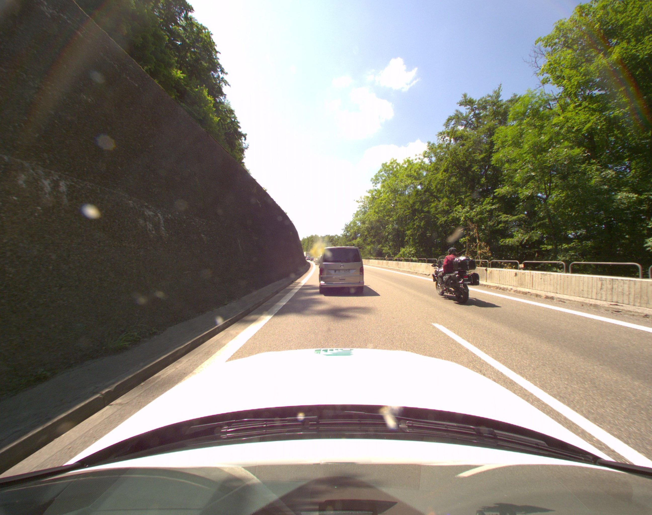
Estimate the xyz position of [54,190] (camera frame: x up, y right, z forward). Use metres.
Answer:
(0.94, -3.98, 3.52)

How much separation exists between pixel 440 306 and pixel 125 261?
25.3 ft

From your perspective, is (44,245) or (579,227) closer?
(44,245)

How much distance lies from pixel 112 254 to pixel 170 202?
2476 millimetres

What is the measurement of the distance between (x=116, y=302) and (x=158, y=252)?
1.55 m

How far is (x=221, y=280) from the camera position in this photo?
7.54m

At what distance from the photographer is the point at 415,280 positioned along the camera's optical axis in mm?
14917

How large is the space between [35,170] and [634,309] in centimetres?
1177

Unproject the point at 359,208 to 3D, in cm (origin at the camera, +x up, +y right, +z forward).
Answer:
(1328, 825, 6891)

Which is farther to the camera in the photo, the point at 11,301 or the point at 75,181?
the point at 75,181

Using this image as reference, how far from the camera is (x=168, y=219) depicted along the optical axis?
591 cm

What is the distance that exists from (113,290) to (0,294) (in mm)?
1297

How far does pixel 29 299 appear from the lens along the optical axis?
9.37 feet

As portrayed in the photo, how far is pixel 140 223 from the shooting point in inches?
194

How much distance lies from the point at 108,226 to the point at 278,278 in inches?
421

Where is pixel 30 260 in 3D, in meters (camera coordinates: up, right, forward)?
(-0.05, -3.66, 2.98)

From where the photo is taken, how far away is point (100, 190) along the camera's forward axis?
13.9 feet

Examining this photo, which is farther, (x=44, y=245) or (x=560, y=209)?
(x=560, y=209)

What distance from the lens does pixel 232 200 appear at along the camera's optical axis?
1084 centimetres

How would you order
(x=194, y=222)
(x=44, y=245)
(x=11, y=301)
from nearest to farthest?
(x=11, y=301), (x=44, y=245), (x=194, y=222)

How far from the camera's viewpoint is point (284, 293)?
34.6ft

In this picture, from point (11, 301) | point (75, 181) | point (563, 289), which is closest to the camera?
point (11, 301)

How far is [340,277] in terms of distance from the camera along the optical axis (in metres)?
9.44
